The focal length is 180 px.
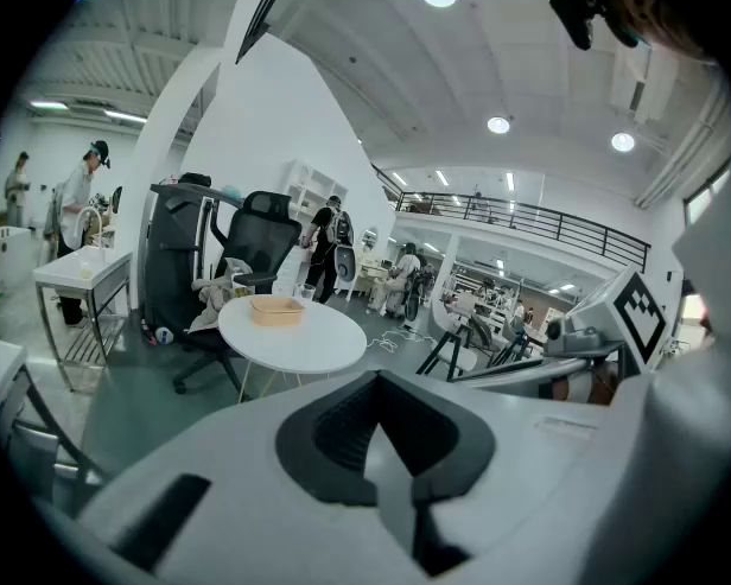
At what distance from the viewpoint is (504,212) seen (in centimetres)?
393.8

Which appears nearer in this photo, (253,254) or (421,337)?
(253,254)

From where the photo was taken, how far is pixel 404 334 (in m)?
2.67

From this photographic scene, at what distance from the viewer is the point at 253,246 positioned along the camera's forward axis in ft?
3.39

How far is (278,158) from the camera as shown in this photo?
81.13 inches

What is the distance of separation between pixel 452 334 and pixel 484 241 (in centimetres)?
406.7

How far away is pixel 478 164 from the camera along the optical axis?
150.37 inches

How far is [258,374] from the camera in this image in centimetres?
106.9

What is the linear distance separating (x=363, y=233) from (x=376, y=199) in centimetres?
79.6

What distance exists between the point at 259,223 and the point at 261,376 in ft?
3.36

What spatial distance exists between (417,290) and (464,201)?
3.75 metres

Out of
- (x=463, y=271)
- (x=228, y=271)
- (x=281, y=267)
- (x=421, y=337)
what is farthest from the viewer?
(x=463, y=271)

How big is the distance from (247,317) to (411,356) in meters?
1.94

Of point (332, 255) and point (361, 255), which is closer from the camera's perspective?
point (332, 255)

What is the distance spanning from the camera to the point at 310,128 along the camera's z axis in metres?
2.11

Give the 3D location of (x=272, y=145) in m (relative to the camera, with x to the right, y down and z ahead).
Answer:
(-1.322, -2.048, 1.922)

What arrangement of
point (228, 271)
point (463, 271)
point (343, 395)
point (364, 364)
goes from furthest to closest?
point (463, 271)
point (364, 364)
point (228, 271)
point (343, 395)

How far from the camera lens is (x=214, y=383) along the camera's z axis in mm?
832

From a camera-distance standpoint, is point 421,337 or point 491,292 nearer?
point 421,337

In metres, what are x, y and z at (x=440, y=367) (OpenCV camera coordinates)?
(0.864, 0.870, 1.893)

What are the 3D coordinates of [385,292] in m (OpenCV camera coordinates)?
(0.366, 0.001, 3.333)

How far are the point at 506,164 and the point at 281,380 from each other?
6.32 meters

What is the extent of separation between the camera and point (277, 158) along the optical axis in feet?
6.72
